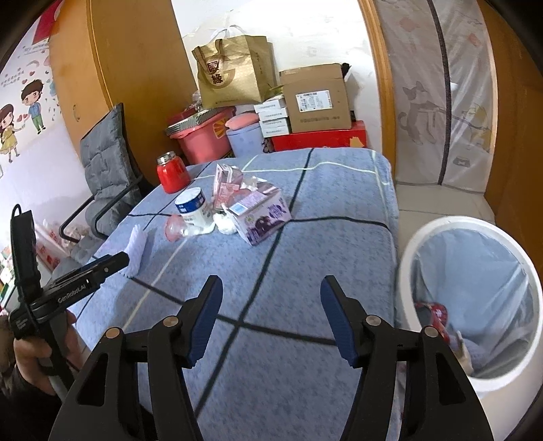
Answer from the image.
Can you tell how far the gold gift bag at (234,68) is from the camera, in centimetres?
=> Maybe 61.8 centimetres.
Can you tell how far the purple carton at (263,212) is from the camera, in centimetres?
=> Maybe 26.5 centimetres.
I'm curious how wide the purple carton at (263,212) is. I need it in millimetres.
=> Close to 73 millimetres.
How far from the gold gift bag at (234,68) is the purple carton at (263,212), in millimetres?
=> About 701 millimetres.
